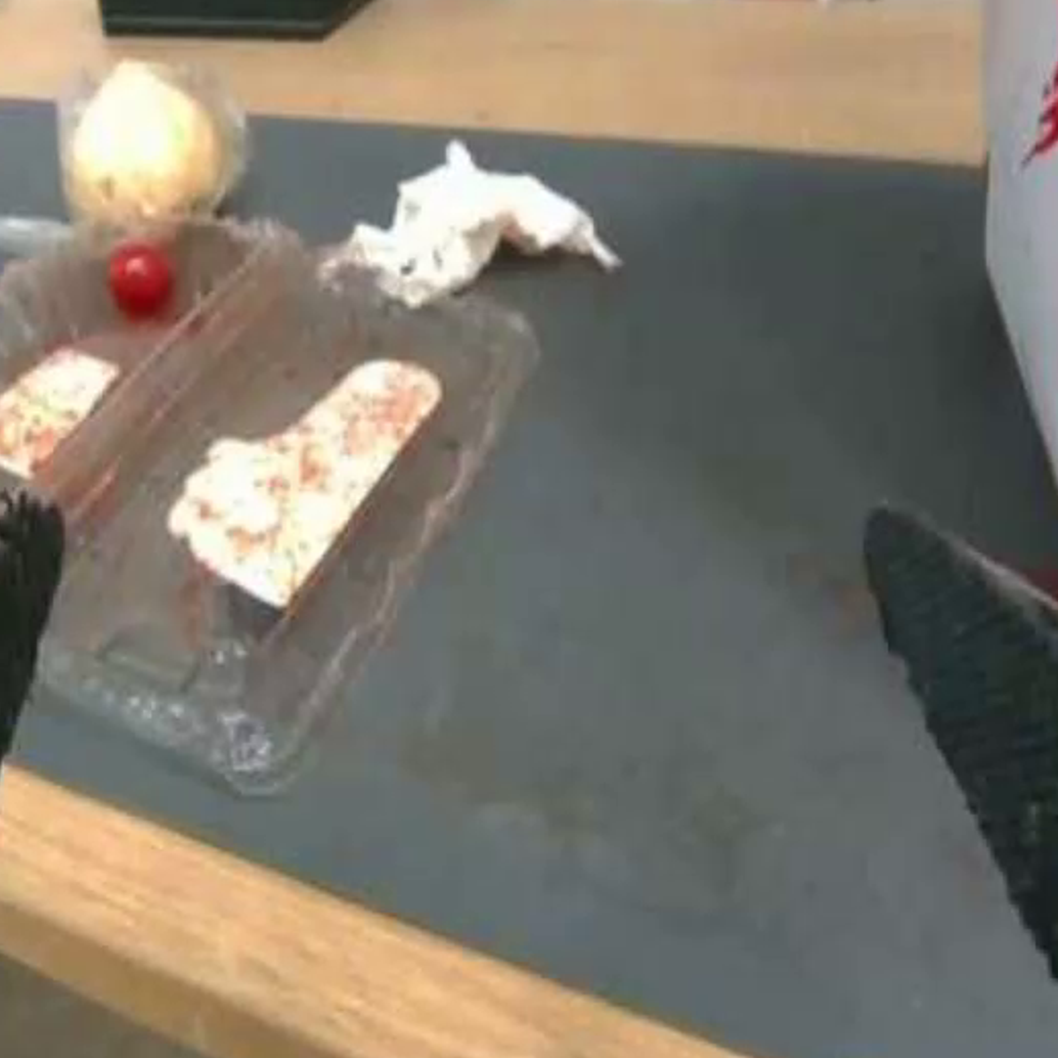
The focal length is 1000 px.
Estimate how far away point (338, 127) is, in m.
0.599
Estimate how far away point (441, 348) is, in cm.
41.0
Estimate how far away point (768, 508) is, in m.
0.328
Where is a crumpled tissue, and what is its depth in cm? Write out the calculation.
Position in the image: (469, 228)
Edges: (346, 240), (568, 198)
Size in the image = sqrt((568 - 346)**2 + (240 - 198)**2) = 226 px
True size ~ 10.4 cm
Depth = focal length * true size / size in the image = 1000 * 10.4 / 226 = 46.0 cm
